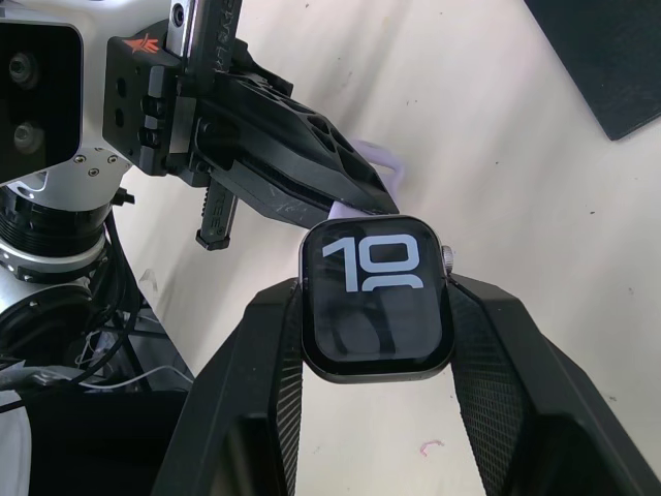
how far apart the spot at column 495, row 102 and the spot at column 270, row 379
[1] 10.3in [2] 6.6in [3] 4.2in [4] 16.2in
[2] 6.6in
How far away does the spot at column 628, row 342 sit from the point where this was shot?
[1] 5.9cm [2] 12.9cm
[2] 12.9cm
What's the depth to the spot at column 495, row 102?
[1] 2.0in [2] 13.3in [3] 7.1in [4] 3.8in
[3] 7.1in
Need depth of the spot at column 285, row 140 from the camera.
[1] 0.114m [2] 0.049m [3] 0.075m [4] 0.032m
[1] 0.114m
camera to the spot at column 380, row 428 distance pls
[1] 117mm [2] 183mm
[2] 183mm
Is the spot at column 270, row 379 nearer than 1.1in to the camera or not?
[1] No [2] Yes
[1] No
